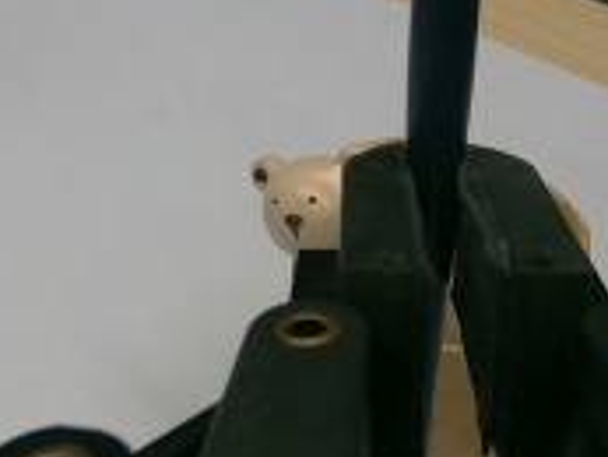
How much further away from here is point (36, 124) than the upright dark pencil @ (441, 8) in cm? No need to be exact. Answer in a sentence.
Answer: Point (36, 124) is 26 cm farther back.
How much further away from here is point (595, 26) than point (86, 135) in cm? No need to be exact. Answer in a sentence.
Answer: Point (595, 26) is 8 cm farther back.
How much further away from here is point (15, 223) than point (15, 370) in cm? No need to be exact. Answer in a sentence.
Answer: Point (15, 223) is 4 cm farther back.
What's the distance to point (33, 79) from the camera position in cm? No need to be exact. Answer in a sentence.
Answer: Its depth is about 37 cm.
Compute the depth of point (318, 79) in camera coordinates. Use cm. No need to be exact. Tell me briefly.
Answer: Somewhere near 36 cm.
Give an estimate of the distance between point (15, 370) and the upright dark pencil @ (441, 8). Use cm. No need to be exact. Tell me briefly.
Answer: About 22 cm apart.
